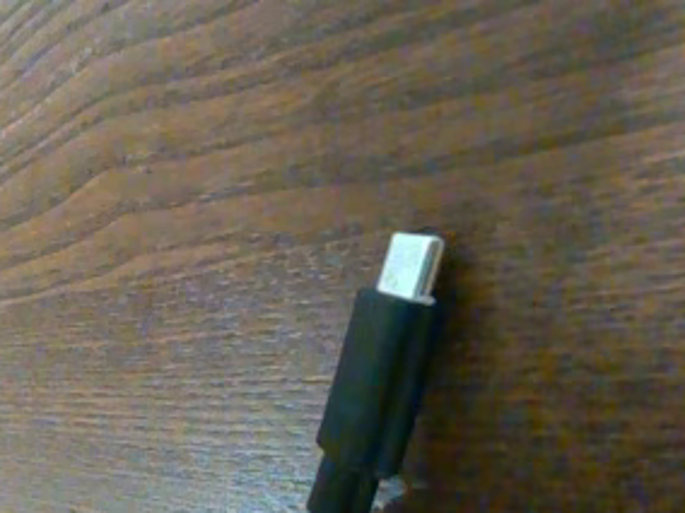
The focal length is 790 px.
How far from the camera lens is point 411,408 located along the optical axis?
86 mm

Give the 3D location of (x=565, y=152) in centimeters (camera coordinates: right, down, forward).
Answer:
(2.1, -1.0, 8.0)

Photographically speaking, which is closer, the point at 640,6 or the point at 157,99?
the point at 640,6

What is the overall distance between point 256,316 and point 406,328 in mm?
30

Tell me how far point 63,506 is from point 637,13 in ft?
0.412

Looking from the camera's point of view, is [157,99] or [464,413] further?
[157,99]

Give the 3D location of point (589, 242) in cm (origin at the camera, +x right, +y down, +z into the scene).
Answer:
(2.3, -0.1, 7.9)

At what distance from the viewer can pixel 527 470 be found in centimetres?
8.5

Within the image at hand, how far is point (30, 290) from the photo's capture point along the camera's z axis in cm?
14.4

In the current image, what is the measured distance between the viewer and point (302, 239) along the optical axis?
10.1 centimetres

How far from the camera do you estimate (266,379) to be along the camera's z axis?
0.107m

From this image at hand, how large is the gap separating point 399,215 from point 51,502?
9.9 cm

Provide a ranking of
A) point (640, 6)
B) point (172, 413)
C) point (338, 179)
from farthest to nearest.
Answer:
point (172, 413), point (338, 179), point (640, 6)

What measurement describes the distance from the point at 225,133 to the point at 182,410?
0.142 feet

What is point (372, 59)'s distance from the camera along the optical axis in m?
0.092

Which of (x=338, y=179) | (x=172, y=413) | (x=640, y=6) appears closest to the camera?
(x=640, y=6)

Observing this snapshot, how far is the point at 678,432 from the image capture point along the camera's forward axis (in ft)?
0.248

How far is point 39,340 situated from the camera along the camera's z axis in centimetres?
14.3

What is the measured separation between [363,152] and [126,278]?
51mm

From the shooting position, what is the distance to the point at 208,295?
0.370 ft

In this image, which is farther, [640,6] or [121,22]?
[121,22]

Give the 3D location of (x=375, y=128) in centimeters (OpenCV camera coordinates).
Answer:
(0.3, -1.5, 9.3)

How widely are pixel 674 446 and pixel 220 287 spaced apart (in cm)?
6.0
